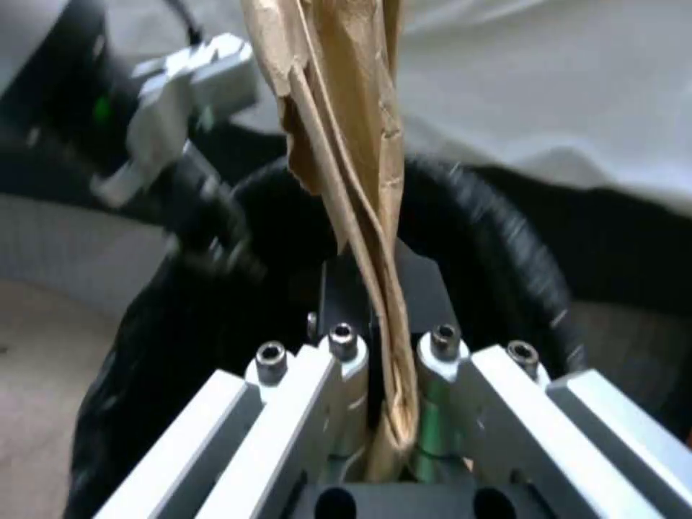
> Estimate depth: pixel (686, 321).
roughly 50.8 cm
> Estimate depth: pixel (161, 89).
roughly 17.1 cm
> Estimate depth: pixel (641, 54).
roughly 40.8 cm
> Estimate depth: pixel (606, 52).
roughly 40.8 cm
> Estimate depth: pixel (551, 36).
roughly 40.4 cm
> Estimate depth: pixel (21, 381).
roughly 53.4 cm
